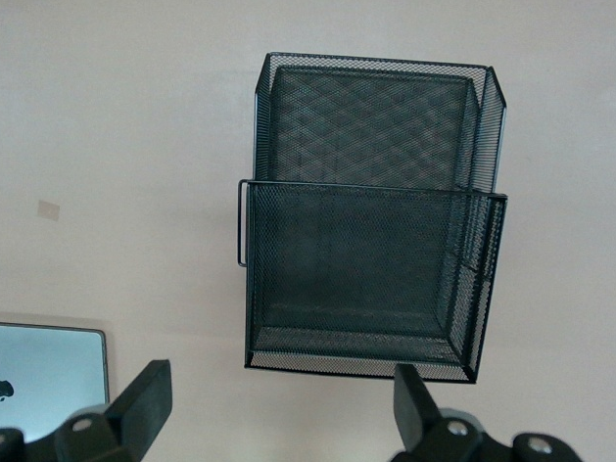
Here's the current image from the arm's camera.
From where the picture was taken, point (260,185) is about 37.2 centimeters away.
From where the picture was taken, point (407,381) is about 13.0 centimeters away.
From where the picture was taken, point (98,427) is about 10.5 centimeters away.
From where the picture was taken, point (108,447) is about 9.7 centimeters away.
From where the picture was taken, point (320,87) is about 48.0 centimeters away.
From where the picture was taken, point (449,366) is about 41.7 centimeters away.
